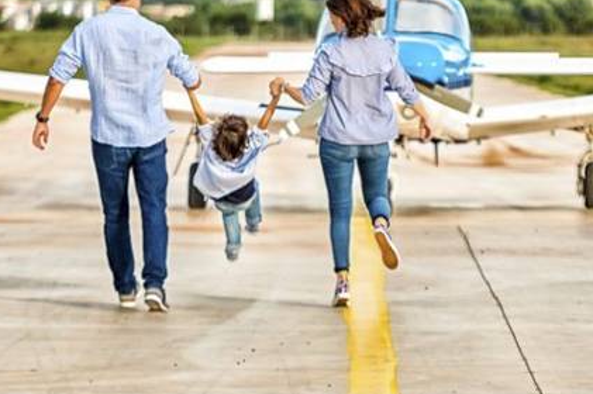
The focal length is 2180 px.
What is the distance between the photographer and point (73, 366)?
403 inches

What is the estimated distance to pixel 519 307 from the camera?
478 inches

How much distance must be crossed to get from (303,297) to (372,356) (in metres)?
2.45

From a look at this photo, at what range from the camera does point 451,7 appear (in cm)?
1927

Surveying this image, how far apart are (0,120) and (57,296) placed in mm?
24742

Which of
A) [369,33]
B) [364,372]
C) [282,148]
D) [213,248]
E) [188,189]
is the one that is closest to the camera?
[364,372]

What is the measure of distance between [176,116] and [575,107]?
3541mm

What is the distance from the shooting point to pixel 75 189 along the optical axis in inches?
849

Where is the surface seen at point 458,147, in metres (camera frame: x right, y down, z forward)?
(2.17, -0.67, 29.13)

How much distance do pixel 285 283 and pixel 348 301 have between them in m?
1.22

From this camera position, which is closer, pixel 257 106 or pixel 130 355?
pixel 130 355

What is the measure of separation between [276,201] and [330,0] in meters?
7.78

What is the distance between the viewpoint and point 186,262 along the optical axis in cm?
1477

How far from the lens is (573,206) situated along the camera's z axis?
19.4 metres

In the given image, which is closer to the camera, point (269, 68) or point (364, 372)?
point (364, 372)

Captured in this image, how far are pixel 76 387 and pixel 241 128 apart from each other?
3.28 meters

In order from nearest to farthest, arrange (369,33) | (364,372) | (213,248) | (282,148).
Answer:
1. (364,372)
2. (369,33)
3. (213,248)
4. (282,148)

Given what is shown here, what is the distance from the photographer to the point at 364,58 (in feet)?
40.7

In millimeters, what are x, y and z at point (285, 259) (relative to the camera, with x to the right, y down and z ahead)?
(-76, 426, 14843)

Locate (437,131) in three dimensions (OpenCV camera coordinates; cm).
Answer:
(118, -55, 1822)

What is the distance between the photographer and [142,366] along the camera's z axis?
1025 cm

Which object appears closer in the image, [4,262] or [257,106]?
[4,262]

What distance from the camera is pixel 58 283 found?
1345cm
